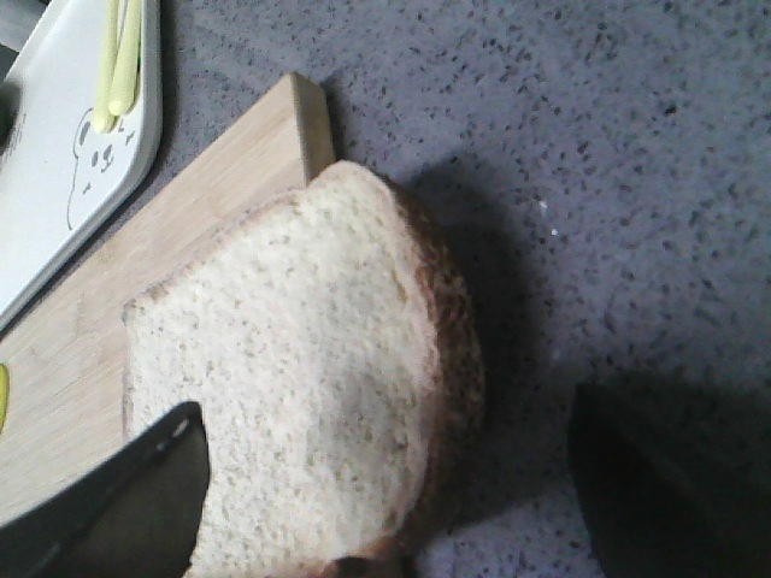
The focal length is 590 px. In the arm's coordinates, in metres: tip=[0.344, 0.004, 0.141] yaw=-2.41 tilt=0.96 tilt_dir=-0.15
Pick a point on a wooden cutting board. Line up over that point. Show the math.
Wooden cutting board: at (63, 354)
Going straight down, the gripper lands at: (422, 439)
Gap right in the image ≈ -0.244 m
Gap up in the image ≈ 0.055 m
Image right, in the arm's axes = (cos(yaw), sin(yaw)) = (cos(-2.41), sin(-2.41)) = (-0.744, -0.668)
Image up, in the arm's axes = (-sin(yaw), cos(yaw)) = (0.668, -0.744)
Move = gap right × image right + gap up × image up = -0.244 × (-0.744, -0.668) + 0.055 × (0.668, -0.744) = (0.218, 0.122) m
Goal = tip + move = (0.344, 0.004) + (0.218, 0.122) = (0.562, 0.126) m
Length of the move = √(0.218² + 0.122²) = 0.250 m
Lined up to begin with (within 0.02 m)? 0.250 ≥ 0.02, so no
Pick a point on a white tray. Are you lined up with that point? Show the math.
White tray: at (68, 175)
Going straight down, the gripper lands at: (422, 439)
Gap right in the image ≈ -0.320 m
Gap up in the image ≈ 0.190 m
Image right, in the arm's axes = (cos(yaw), sin(yaw)) = (cos(-2.41), sin(-2.41)) = (-0.744, -0.668)
Image up, in the arm's axes = (-sin(yaw), cos(yaw)) = (0.668, -0.744)
Move = gap right × image right + gap up × image up = -0.320 × (-0.744, -0.668) + 0.190 × (0.668, -0.744) = (0.365, 0.072) m
Goal = tip + move = (0.344, 0.004) + (0.365, 0.072) = (0.709, 0.076) m
Length of the move = √(0.365² + 0.072²) = 0.372 m
Lined up (within 0.02 m)? 0.372 ≥ 0.02, so no
